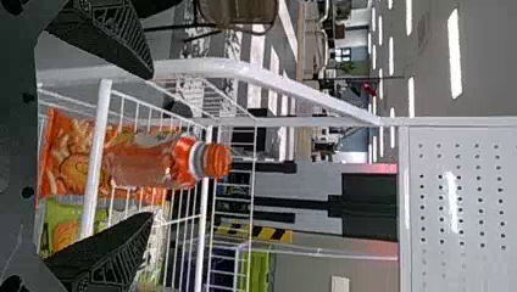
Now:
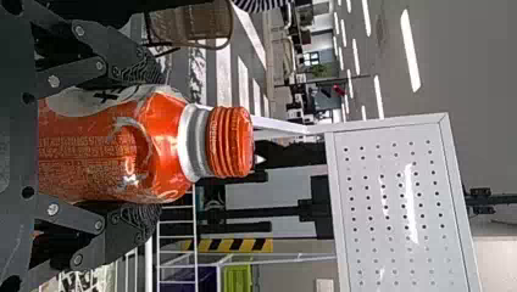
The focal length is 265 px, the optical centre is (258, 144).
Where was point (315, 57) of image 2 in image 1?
[346, 54]
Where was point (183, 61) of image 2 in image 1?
[220, 45]
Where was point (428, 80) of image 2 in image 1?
[470, 89]
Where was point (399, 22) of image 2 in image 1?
[446, 22]
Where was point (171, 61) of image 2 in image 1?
[209, 43]
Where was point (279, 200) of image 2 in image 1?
[304, 193]
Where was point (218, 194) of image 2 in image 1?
[242, 180]
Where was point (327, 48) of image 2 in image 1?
[360, 44]
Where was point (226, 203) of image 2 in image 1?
[249, 190]
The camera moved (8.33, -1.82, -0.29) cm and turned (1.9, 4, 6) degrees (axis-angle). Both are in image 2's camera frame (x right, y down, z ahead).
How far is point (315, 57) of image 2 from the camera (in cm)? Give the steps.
Match in image 1: (346, 54)
Lens distortion: small
With the camera's turn undone = (346, 54) rotated by (-1.9, -4, -6) degrees = (316, 58)
Shift in x = 316 - 315 = 1 px, too small to triangulate
Depth ≈ 809.2 cm
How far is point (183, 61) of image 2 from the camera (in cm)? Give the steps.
Match in image 1: (220, 45)
Lens distortion: small
With the camera's turn undone = (220, 45) rotated by (-1.9, -4, -6) degrees = (192, 59)
Shift in x = 192 - 183 = 9 px, too small to triangulate
Depth ≈ 260.0 cm
